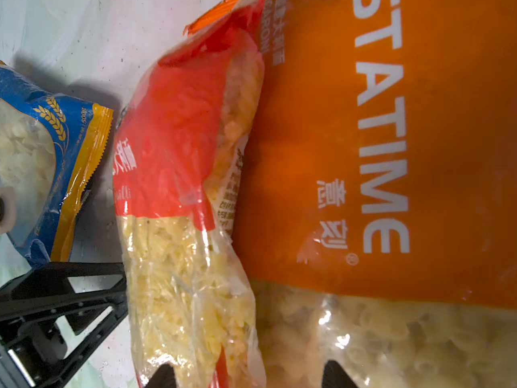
### Tell me which way, left or right, the TCP should go for the orange PASTATIME bag at column 421, row 207. Return JSON.
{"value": "right"}

### How far does the arm still need to advance before the fingertips are even with the orange PASTATIME bag at column 421, row 207 in centimeters? Return JSON.
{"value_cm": 2.6}

### In the wrist cam view, is the orange PASTATIME bag at column 421, row 207 up or down from where the gripper points, and by how much in centimeters? Return JSON. Positive means up.
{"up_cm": 4.8}

